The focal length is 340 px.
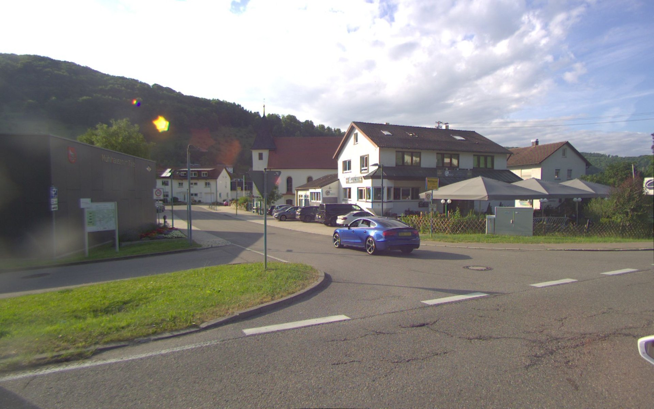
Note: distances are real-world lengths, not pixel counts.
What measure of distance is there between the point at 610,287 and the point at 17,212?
877 inches

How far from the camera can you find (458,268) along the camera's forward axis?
875 centimetres

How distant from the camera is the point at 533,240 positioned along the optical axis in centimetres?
1490

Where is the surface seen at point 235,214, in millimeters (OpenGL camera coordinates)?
(-12412, -963, -44515)

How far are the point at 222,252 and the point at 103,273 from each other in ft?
13.5

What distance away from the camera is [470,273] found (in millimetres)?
8078

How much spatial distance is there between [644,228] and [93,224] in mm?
28763

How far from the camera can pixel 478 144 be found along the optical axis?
36401mm

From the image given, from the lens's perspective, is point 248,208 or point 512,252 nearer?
point 512,252

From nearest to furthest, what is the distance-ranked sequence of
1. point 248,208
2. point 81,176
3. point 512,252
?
point 512,252 → point 81,176 → point 248,208

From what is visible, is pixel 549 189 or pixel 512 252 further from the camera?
pixel 549 189

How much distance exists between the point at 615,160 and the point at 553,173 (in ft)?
24.5

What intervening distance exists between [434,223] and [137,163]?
23.0 m

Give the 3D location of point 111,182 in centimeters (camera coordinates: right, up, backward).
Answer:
(-1452, 158, -2236)

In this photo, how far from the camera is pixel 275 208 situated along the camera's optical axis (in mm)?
40619

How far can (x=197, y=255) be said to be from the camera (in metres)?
13.5

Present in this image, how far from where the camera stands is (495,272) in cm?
809

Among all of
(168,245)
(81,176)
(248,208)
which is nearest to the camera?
(168,245)

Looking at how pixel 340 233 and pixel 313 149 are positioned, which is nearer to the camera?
pixel 340 233

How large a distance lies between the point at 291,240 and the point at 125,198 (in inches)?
581

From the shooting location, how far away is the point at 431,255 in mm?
11312

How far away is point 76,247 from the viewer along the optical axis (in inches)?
717

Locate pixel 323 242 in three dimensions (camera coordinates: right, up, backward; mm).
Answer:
(-306, -1642, -16209)
